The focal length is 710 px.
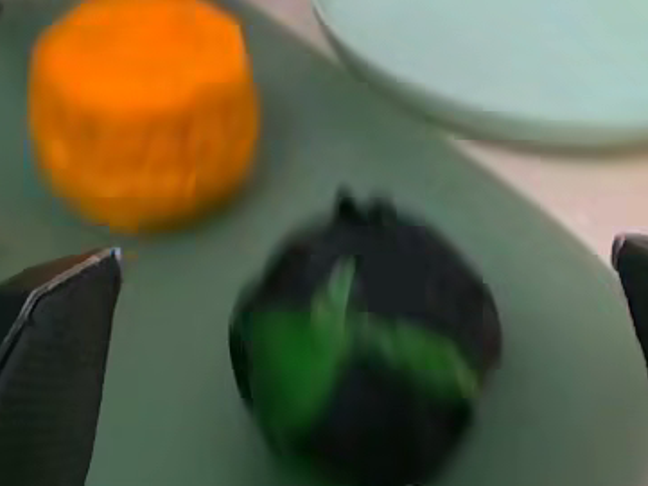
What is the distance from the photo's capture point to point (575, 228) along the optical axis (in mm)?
229

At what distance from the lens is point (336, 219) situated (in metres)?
0.16

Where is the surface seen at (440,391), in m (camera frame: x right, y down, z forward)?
(0.022, 0.028, 0.137)

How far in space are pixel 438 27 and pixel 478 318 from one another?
0.20 meters

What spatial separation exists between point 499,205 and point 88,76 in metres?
0.13

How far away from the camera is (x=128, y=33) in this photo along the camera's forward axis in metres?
0.20

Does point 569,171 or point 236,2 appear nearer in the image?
point 569,171

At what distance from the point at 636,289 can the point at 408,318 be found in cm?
4.9

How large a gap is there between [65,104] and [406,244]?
0.10 metres

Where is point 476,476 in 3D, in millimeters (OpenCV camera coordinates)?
(35, 54, 167)

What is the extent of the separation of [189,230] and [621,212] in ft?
0.46

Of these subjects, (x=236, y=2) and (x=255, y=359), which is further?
(x=236, y=2)

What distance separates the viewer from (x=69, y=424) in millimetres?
78

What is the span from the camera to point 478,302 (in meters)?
0.15

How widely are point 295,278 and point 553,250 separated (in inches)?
4.30

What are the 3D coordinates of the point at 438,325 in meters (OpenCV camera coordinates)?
(0.022, 0.016, 0.138)

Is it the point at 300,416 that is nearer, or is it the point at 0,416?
the point at 0,416

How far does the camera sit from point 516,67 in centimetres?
28.8

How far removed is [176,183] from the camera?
7.83 inches

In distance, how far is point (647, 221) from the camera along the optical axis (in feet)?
0.76

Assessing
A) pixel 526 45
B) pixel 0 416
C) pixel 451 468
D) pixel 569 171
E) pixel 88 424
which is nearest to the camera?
pixel 0 416

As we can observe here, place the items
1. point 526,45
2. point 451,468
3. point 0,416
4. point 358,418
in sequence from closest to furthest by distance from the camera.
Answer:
point 0,416, point 358,418, point 451,468, point 526,45

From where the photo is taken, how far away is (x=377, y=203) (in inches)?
6.27
